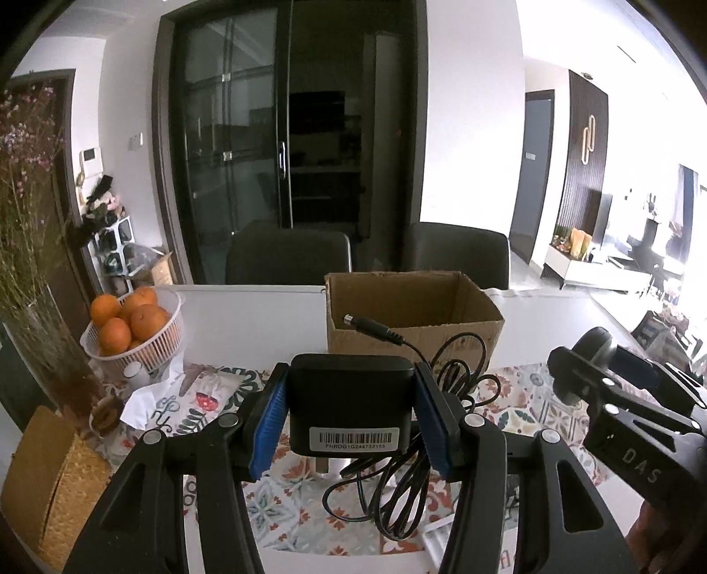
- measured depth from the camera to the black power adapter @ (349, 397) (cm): 10.2
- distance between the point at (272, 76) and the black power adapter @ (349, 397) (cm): 163.5
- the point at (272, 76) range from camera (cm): 105.6
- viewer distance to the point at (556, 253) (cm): 208.7
